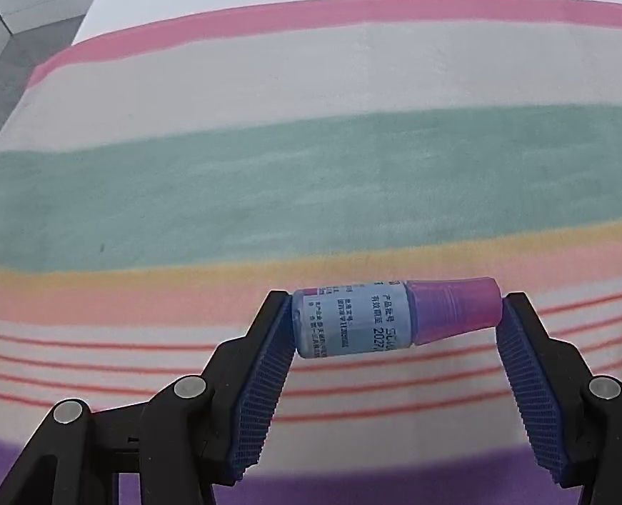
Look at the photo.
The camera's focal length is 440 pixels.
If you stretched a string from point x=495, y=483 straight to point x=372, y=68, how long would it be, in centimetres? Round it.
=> 25
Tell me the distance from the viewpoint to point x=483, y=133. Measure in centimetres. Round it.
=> 24
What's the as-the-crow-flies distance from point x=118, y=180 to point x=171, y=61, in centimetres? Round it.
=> 10
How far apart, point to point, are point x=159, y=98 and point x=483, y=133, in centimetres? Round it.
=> 22
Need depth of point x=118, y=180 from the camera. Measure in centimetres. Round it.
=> 26
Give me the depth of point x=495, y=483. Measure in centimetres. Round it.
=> 18
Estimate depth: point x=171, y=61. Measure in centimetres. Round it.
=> 29
